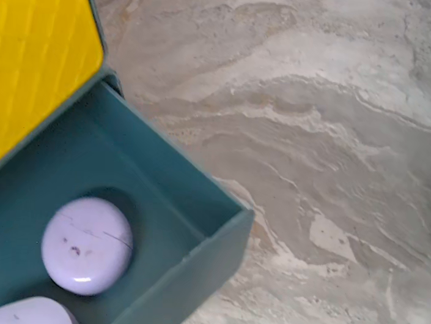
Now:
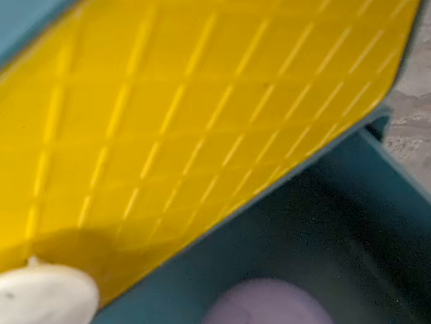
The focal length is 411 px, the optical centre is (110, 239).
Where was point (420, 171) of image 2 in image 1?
[201, 148]
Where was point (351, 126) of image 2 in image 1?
[90, 77]
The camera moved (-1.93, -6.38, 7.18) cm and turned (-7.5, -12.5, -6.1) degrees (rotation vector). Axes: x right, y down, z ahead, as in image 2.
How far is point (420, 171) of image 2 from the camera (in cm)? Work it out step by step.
Same point in image 1: (201, 148)
Lens distortion: small, but non-square pixels can throw off triangulation
Depth by eye ≈ 22.7 cm
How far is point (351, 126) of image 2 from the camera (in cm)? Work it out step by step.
Same point in image 1: (90, 77)
Lens distortion: small, but non-square pixels can throw off triangulation
Depth by eye ≈ 9.6 cm
